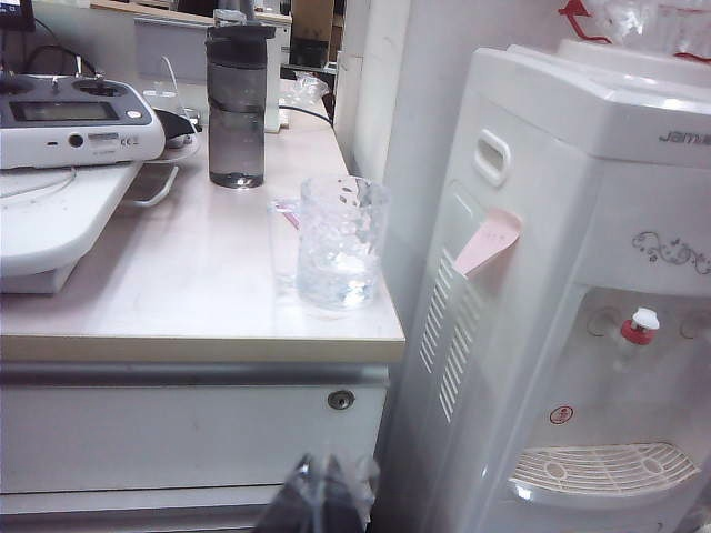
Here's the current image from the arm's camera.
Prompt: Say the depth of the smoky-grey bottle located at (x=237, y=106). Reply in plain English.
Response: The smoky-grey bottle located at (x=237, y=106) sits about 611 mm away.

Prompt: Please estimate the real-world length of the smoky-grey bottle located at (x=237, y=106), taking its longest visible dimension. Reply in plain English.
Response: About 194 mm, I think.

Prompt: In this image, is the smoky-grey bottle located at (x=237, y=106) narrower than 30 mm?
Response: No

Prompt: Not the pixel distance, the real one: how far is the mug located at (x=339, y=245) from the white controller located at (x=72, y=117)? Reply in plain English.
Response: Approximately 286 mm.

